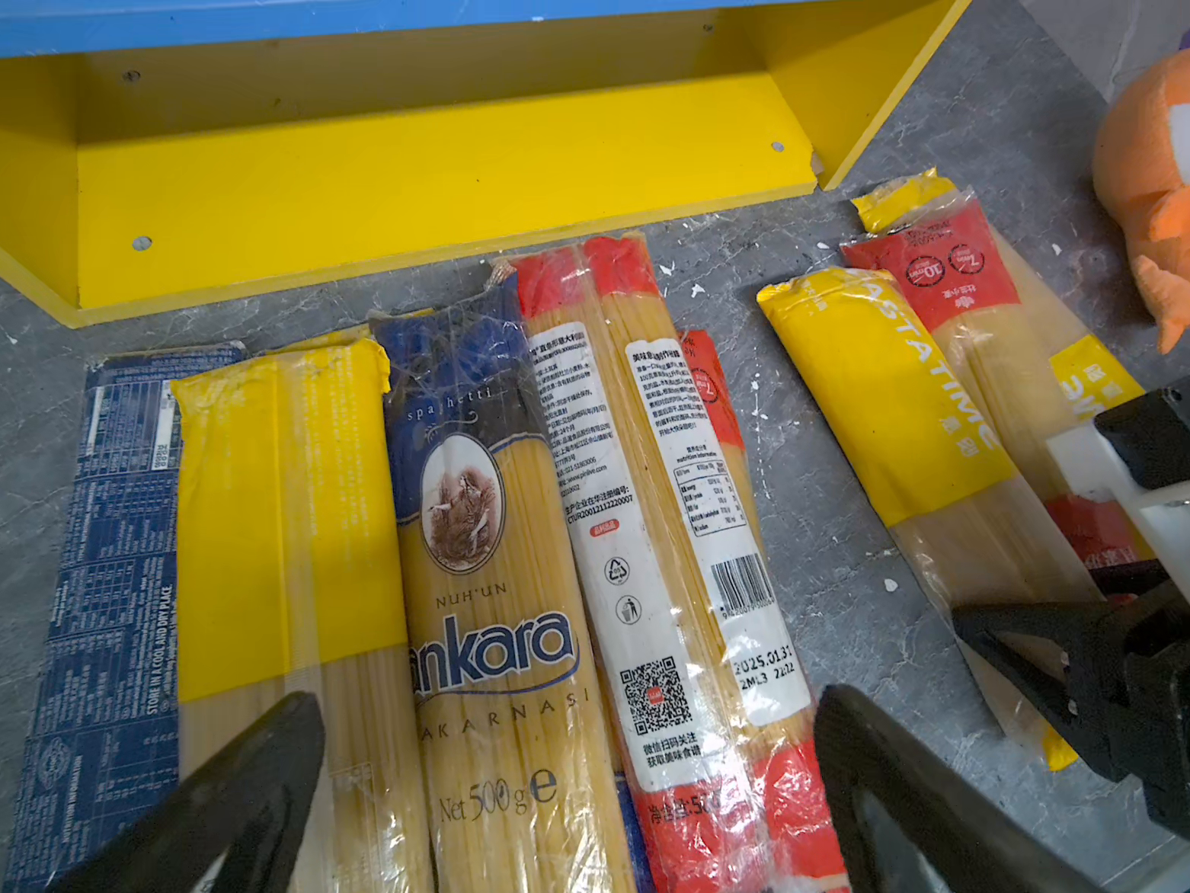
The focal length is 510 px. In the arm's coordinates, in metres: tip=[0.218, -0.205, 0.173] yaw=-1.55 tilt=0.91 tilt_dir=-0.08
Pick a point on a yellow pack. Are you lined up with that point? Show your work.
Yellow pack: pixel (919, 443)
Where the gripper would land if lowered straight down: (531, 709)
Offset right in the image ≈ 0.222 m
Offset up in the image ≈ 0.123 m
Image right, in the arm's axes = (cos(yaw), sin(yaw)) = (cos(-1.55), sin(-1.55)) = (0.021, -1.000)
Image up, in the arm's axes = (-sin(yaw), cos(yaw)) = (1.000, 0.021)
Move = offset right × image right + offset up × image up = 0.222 × (0.021, -1.000) + 0.123 × (1.000, 0.021) = (0.128, -0.219) m
Goal = tip + move = (0.218, -0.205) + (0.128, -0.219) = (0.346, -0.424) m
Distance to move = √(0.128² + (-0.219)²) = 0.254 m
Lined up (within 0.02 m)? 0.254 ≥ 0.02, so no
